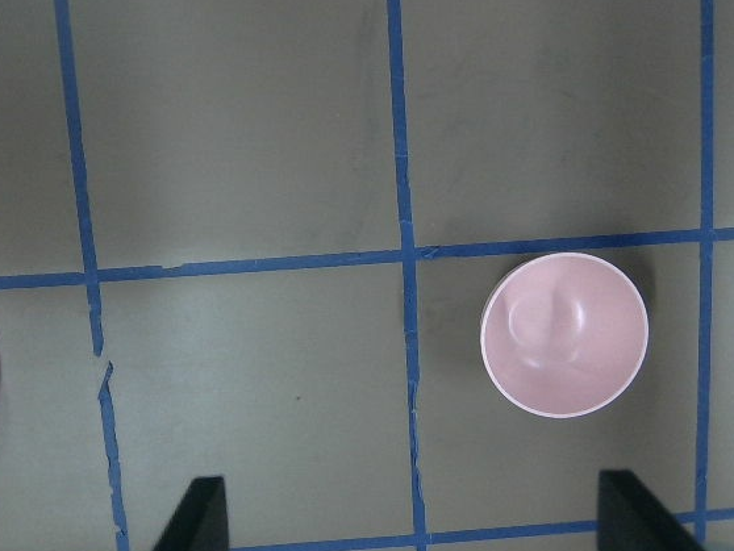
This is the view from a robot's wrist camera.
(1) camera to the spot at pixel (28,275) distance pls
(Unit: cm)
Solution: approximately 46.1 cm
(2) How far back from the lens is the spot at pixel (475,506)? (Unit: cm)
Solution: approximately 50.3 cm
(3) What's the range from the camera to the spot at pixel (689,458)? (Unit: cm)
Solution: approximately 50.5 cm
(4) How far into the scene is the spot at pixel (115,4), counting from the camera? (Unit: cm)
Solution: approximately 43.8 cm
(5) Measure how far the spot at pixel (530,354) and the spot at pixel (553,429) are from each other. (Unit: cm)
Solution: approximately 6.7 cm
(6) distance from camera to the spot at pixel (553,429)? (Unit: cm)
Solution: approximately 49.7 cm
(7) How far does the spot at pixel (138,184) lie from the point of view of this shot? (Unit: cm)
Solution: approximately 45.6 cm
